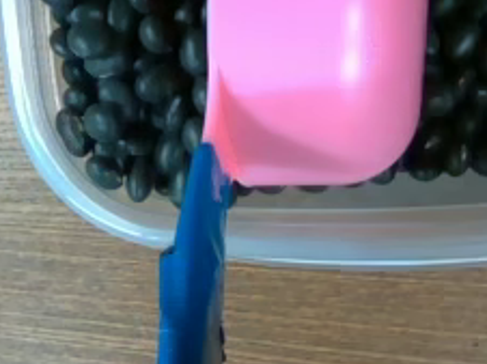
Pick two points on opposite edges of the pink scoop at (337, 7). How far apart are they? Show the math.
True size ≈ 3.7 cm
Endpoints: (207, 0), (424, 12)
Size in pixels = √((424 − 207)² + (12 − 0)²) = 217 px
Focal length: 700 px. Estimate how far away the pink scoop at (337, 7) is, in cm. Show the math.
Distance = focal length × true size ÷ size in pixels = 700 × 3.7 ÷ 217 = 11.9 cm
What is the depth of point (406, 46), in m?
0.117
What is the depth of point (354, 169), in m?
0.125
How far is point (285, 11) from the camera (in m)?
0.115
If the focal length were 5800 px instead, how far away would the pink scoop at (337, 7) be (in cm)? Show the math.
Distance = focal length × true size ÷ size in pixels = 5800 × 3.7 ÷ 217 = 98.9 cm
